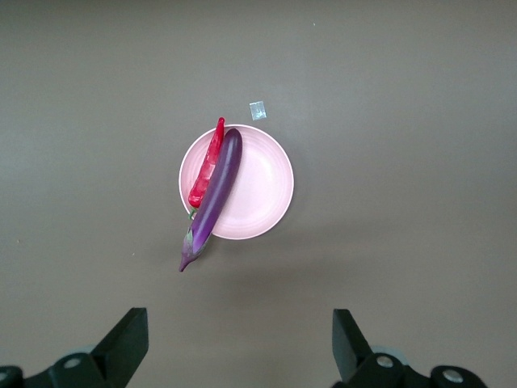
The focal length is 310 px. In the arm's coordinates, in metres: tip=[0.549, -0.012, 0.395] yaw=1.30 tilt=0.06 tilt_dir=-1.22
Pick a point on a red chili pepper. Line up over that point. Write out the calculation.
Red chili pepper: at (196, 194)
Going straight down, the gripper lands at: (266, 205)
Error right in the image ≈ -0.119 m
Error up in the image ≈ 0.023 m
Image right, in the arm's axes = (cos(yaw), sin(yaw)) = (cos(1.30), sin(1.30)) = (0.267, 0.964)
Image up, in the arm's axes = (-sin(yaw), cos(yaw)) = (-0.964, 0.267)
Move = error right * image right + error up * image up = -0.119 * (0.267, 0.964) + 0.023 * (-0.964, 0.267) = (-0.054, -0.109) m
Goal = tip + move = (0.549, -0.012) + (-0.054, -0.109) = (0.495, -0.121) m
Distance to move = sqrt((-0.054)^2 + (-0.109)^2) = 0.122 m
Already lined up (within 0.02 m)? 0.122 >= 0.02, so no
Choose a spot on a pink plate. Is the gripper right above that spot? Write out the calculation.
Pink plate: at (257, 204)
Going straight down, the gripper lands at: (266, 205)
Error right in the image ≈ -0.017 m
Error up in the image ≈ 0.002 m
Image right, in the arm's axes = (cos(yaw), sin(yaw)) = (cos(1.30), sin(1.30)) = (0.267, 0.964)
Image up, in the arm's axes = (-sin(yaw), cos(yaw)) = (-0.964, 0.267)
Move = error right * image right + error up * image up = -0.017 * (0.267, 0.964) + 0.002 * (-0.964, 0.267) = (-0.006, -0.016) m
Goal = tip + move = (0.549, -0.012) + (-0.006, -0.016) = (0.543, -0.028) m
Distance to move = sqrt((-0.006)^2 + (-0.016)^2) = 0.017 m
Lined up (within 0.02 m)? 0.017 < 0.02, so yes
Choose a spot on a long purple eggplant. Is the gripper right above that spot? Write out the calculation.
Long purple eggplant: at (229, 161)
Going straight down, the gripper lands at: (266, 205)
Error right in the image ≈ -0.059 m
Error up in the image ≈ 0.078 m
Image right, in the arm's axes = (cos(yaw), sin(yaw)) = (cos(1.30), sin(1.30)) = (0.267, 0.964)
Image up, in the arm's axes = (-sin(yaw), cos(yaw)) = (-0.964, 0.267)
Move = error right * image right + error up * image up = -0.059 * (0.267, 0.964) + 0.078 * (-0.964, 0.267) = (-0.091, -0.036) m
Goal = tip + move = (0.549, -0.012) + (-0.091, -0.036) = (0.458, -0.048) m
Distance to move = sqrt((-0.091)^2 + (-0.036)^2) = 0.098 m
Lined up (within 0.02 m)? 0.098 >= 0.02, so no
